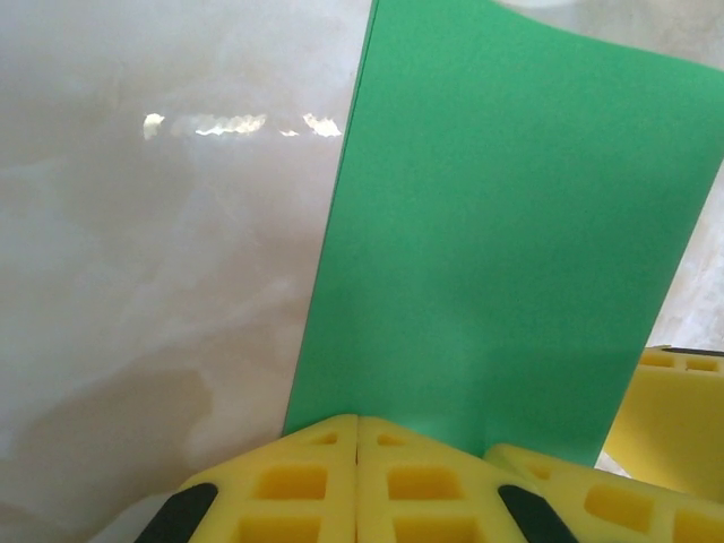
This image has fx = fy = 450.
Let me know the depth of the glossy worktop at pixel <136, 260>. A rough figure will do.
Roughly 6 centimeters.
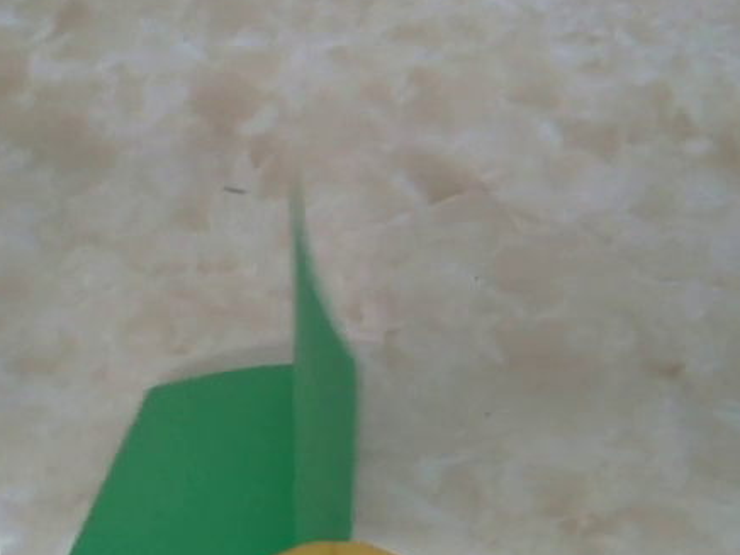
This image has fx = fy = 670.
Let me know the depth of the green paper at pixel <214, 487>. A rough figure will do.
Roughly 28 centimeters.
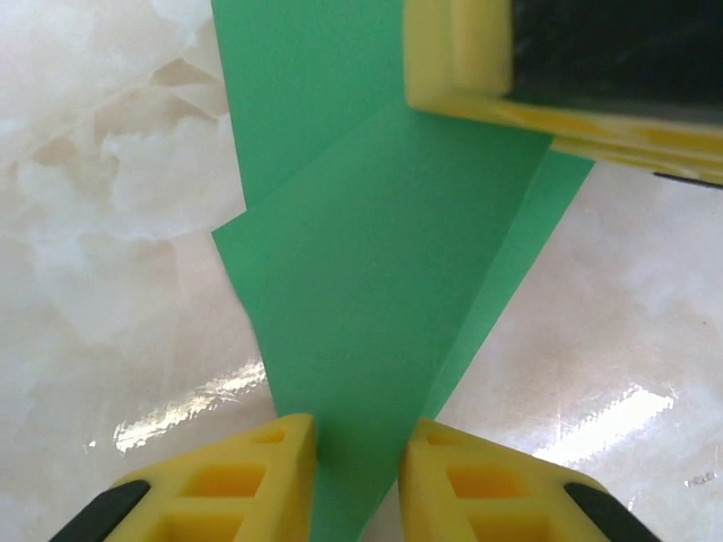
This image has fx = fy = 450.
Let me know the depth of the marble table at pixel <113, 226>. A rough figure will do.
Roughly 11 centimeters.
